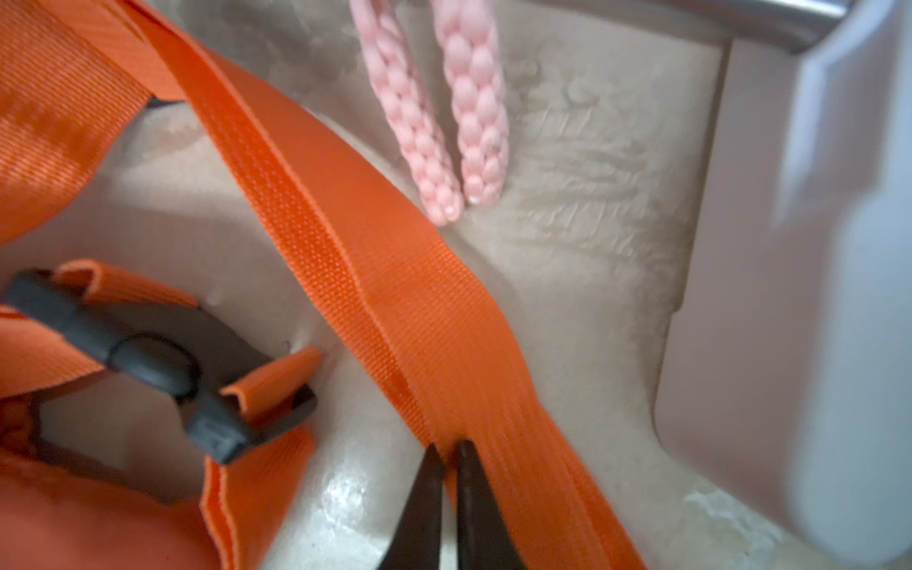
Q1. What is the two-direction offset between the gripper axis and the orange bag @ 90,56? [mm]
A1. Left 112 mm and up 102 mm

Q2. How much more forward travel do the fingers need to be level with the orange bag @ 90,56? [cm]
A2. 5.3 cm

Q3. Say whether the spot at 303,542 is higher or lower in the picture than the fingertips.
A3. Lower

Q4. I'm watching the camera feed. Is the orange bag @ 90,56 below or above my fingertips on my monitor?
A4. Above

